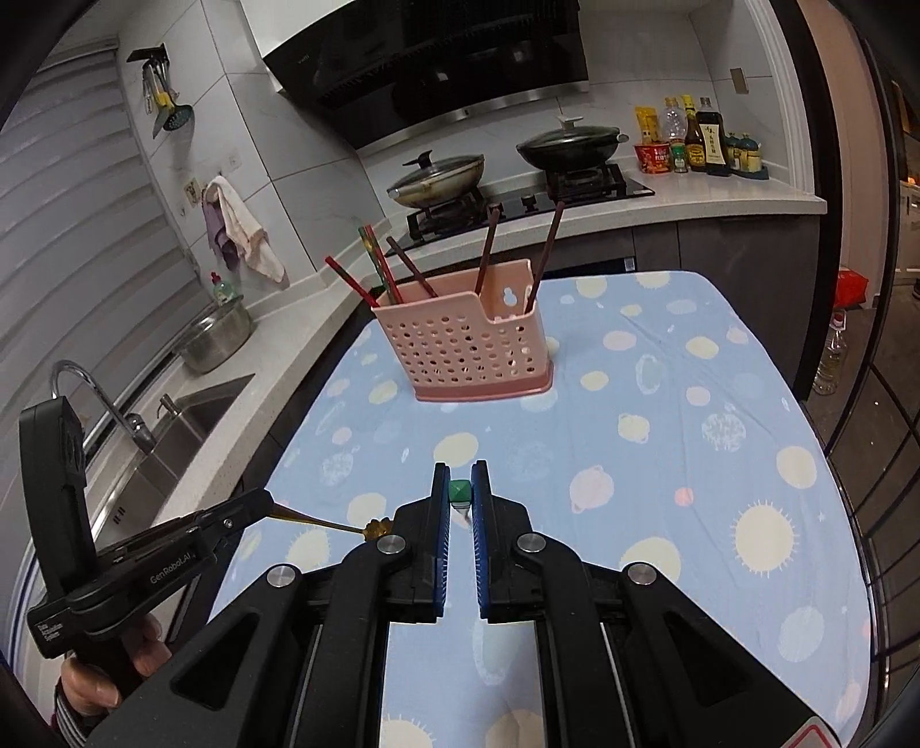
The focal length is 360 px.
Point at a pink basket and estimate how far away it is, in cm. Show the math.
Position in the image: (458, 351)
Endpoints: (450, 273), (475, 400)
Apparent size = sqrt((475 - 450)**2 + (400 - 273)**2) = 129 px
True size ~ 15.9 cm
Distance from the camera = focal length * true size / apparent size = 360 * 15.9 / 129 = 44.4 cm
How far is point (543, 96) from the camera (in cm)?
89.4
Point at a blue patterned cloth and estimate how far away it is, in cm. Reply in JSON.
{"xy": [669, 447], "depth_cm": 29.7}
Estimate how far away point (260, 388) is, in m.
0.569
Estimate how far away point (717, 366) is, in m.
0.344
